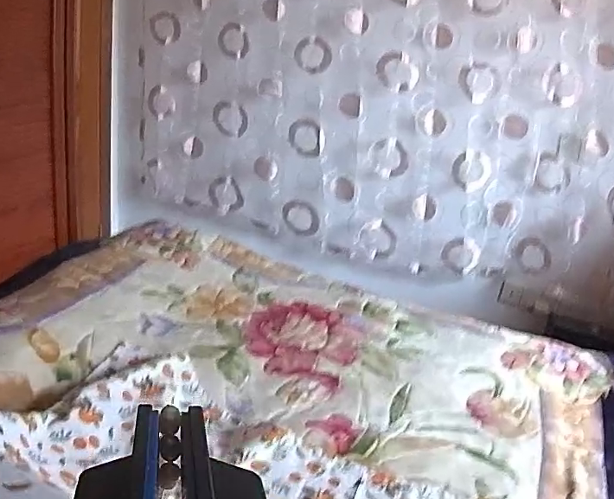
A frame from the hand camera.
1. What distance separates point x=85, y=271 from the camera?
About 118.5 centimeters.
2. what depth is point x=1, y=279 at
Somewhere near 112.5 centimeters.
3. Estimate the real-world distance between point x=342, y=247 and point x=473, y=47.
I'd say 94.1 centimeters.
